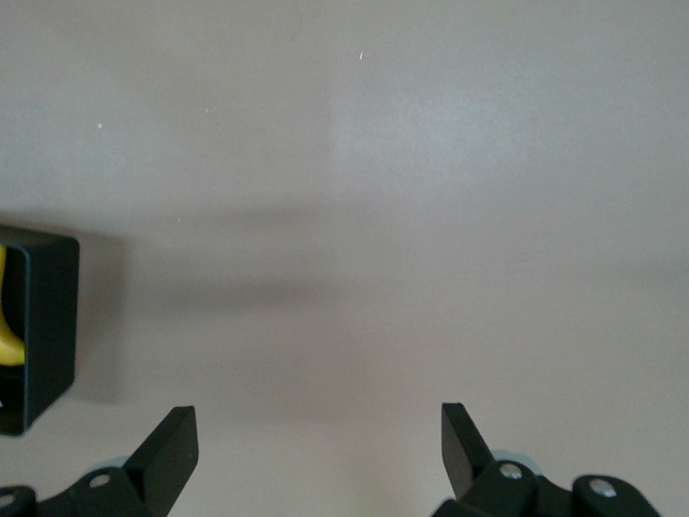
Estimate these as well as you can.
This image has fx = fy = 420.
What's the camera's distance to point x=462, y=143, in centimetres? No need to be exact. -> Around 51 centimetres
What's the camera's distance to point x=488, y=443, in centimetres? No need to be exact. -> Around 59 centimetres
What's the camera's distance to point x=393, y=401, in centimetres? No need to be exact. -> Around 58 centimetres
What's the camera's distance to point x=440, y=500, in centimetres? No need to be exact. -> Around 61 centimetres
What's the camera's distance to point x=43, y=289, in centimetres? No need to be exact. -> Around 48 centimetres
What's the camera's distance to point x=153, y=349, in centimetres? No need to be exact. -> Around 58 centimetres
